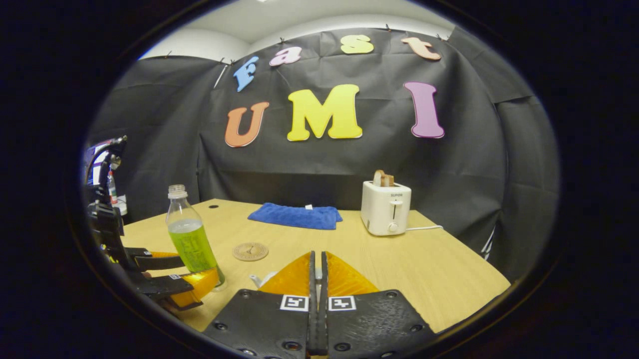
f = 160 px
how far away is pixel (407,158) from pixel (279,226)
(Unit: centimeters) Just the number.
58.4
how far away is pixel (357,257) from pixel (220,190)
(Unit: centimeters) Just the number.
101.6
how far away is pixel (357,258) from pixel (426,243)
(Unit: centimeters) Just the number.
22.1
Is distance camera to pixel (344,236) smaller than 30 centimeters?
no
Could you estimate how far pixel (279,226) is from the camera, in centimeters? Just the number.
54.8
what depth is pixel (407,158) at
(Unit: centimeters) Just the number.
59.6
